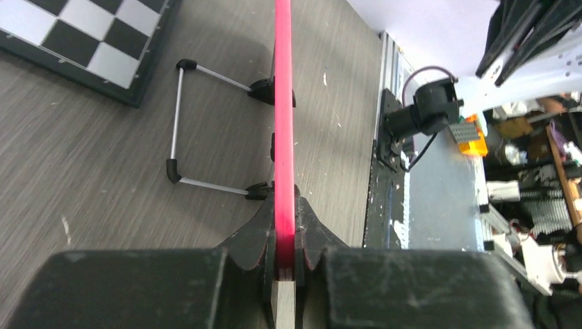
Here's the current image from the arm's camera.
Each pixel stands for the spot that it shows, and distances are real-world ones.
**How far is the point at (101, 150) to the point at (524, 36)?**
387 mm

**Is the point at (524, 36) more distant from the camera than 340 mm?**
no

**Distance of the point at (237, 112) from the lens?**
395 mm

